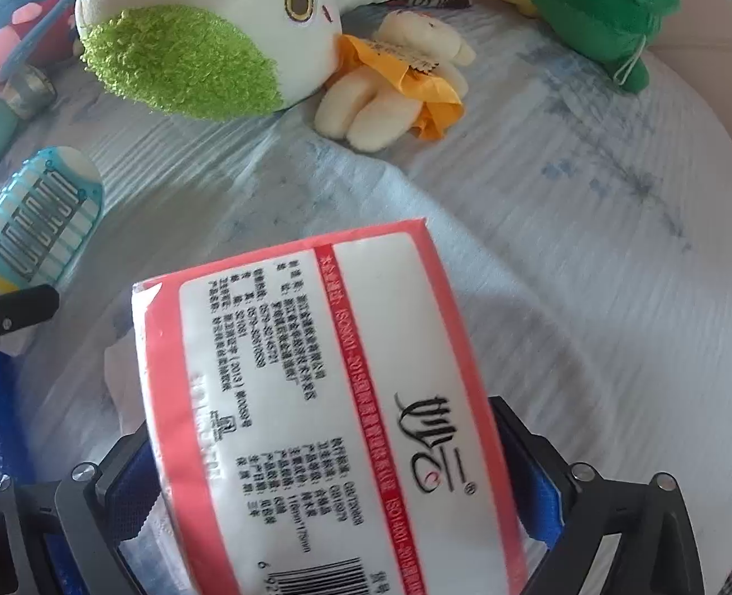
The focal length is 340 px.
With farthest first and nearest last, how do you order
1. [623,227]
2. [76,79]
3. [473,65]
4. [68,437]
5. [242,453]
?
[76,79] → [473,65] → [623,227] → [68,437] → [242,453]

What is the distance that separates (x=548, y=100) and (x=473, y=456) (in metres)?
0.212

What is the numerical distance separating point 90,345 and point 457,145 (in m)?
0.204

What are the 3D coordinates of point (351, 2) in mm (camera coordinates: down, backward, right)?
(-178, -151, -4)

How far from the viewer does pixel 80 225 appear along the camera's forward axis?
0.423ft

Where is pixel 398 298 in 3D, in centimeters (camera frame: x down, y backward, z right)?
(0.0, -8.2, 0.8)

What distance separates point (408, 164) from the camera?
0.151m

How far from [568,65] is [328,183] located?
226mm

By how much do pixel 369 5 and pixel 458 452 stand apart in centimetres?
31.4

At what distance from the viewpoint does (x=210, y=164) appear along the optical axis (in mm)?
154

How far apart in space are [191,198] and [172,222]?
1.5 centimetres

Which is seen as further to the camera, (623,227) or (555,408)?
(623,227)

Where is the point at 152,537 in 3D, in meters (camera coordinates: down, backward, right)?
(0.101, -0.096, -0.086)

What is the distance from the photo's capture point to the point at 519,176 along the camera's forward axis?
150 millimetres

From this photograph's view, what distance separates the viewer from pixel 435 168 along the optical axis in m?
0.150

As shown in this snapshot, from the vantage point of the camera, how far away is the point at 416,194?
145 millimetres

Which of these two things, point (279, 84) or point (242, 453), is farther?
point (279, 84)

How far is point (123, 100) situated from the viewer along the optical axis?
0.185 metres

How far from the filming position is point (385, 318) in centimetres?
8.0

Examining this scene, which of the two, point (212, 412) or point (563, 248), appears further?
point (563, 248)

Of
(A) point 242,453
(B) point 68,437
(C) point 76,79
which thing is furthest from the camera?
(C) point 76,79

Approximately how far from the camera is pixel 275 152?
0.497 ft

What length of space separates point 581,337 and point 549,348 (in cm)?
1.8
